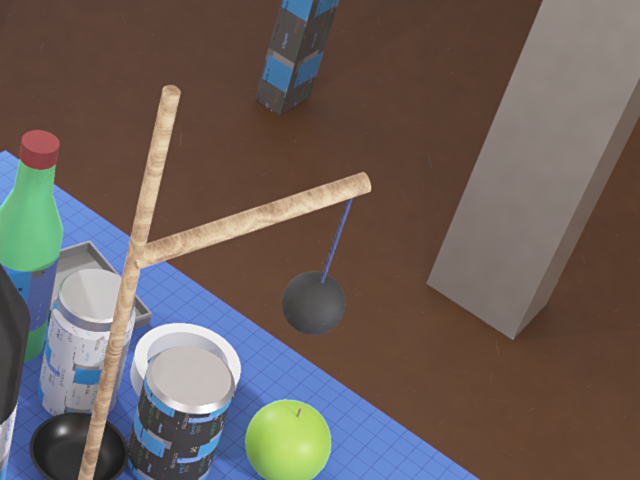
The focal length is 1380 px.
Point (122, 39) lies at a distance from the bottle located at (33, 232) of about 174.2 centimetres.
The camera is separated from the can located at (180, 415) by 110.6 centimetres.
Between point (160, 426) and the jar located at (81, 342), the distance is 9.5 centimetres.
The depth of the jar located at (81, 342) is 113.2 centimetres.
